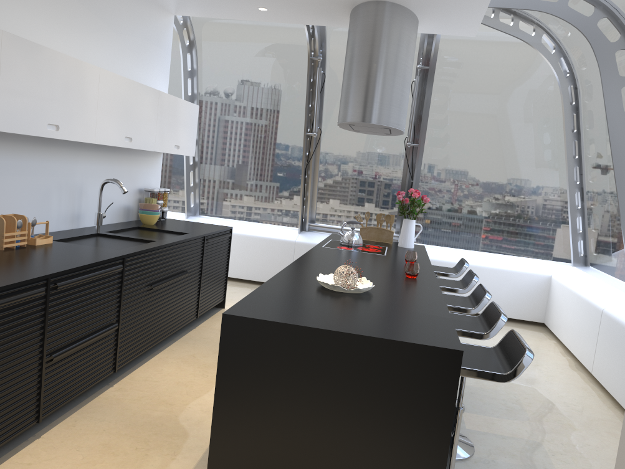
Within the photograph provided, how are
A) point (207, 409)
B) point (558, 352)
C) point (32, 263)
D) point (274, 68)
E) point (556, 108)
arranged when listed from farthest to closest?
point (274, 68)
point (556, 108)
point (558, 352)
point (207, 409)
point (32, 263)

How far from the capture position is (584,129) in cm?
613

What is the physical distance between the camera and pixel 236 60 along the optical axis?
673 cm

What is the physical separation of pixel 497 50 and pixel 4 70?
16.2 ft

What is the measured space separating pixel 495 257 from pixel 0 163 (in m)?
5.40

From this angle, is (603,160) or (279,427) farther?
(603,160)

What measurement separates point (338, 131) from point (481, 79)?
5.79 feet

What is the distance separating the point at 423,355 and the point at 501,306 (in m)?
4.69

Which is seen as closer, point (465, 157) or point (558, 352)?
point (558, 352)

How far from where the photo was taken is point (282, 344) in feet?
7.62

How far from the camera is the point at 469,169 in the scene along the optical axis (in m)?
6.69

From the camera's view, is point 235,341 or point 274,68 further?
point 274,68

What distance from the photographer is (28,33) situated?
352 centimetres

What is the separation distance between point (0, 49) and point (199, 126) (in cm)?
433

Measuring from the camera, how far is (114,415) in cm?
314

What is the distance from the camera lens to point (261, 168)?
7.18m

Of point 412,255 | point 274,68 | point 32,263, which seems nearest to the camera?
point 32,263

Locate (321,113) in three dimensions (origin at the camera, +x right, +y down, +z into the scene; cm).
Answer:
(11, -148, 675)

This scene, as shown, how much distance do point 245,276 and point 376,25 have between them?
12.2 feet

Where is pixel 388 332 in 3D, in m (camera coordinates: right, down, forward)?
(0.32, 0.42, 2.34)

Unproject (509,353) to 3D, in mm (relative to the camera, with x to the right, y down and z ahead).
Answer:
(884, 534, 2481)

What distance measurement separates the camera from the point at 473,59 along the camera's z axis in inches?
243

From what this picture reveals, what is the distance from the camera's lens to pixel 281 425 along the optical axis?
236cm
